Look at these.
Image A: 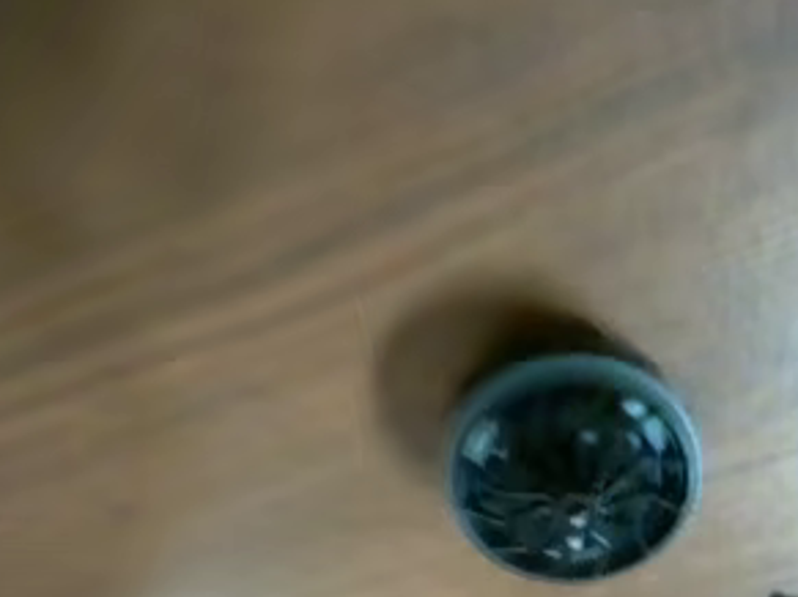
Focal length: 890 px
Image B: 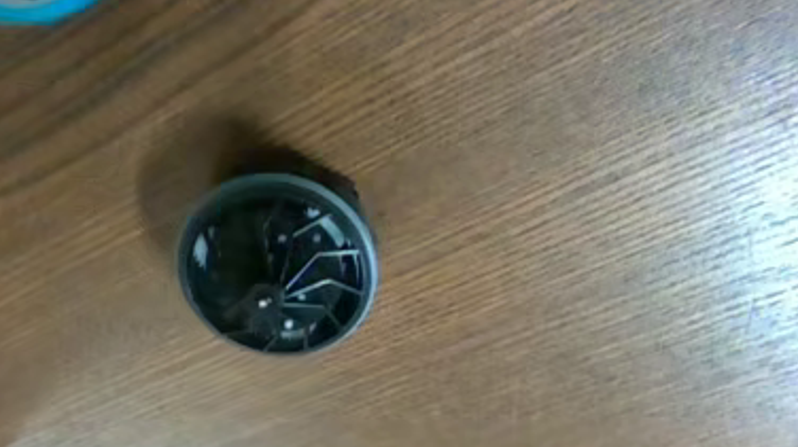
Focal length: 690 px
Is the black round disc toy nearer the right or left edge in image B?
Left.
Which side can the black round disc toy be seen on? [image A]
Right.
